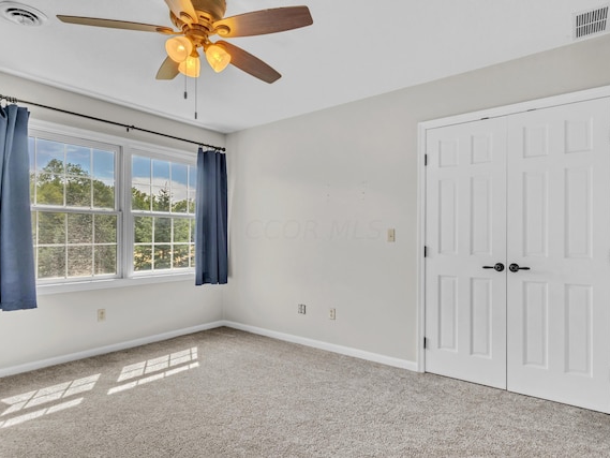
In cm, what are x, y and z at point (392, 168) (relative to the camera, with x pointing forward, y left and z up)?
(355, -84, 57)

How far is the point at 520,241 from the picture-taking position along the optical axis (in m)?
2.85

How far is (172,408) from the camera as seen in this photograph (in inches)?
105

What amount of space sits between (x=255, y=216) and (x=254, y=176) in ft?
1.65

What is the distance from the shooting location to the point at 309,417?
98.9 inches

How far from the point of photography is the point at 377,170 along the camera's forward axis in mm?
3653

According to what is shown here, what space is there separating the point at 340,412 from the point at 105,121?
351 cm

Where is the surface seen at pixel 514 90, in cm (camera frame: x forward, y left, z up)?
(291, -164, 109)

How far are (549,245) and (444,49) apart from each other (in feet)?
5.39

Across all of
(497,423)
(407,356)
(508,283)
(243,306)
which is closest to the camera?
(497,423)

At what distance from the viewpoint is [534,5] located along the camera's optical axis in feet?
7.32

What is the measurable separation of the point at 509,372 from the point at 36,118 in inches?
179

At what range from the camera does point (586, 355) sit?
256 centimetres

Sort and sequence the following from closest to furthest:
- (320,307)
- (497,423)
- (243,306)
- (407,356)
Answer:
(497,423)
(407,356)
(320,307)
(243,306)

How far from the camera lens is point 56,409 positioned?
263 centimetres

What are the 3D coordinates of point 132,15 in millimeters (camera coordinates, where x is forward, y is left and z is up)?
(2394, 1091, 1350)

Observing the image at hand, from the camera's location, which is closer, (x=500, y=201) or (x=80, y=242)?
(x=500, y=201)

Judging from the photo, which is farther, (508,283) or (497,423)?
(508,283)

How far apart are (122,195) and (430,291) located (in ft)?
10.8

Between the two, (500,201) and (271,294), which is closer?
(500,201)

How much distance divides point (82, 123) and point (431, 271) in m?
3.62

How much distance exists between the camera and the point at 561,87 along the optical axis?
8.87ft

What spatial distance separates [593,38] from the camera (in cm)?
255
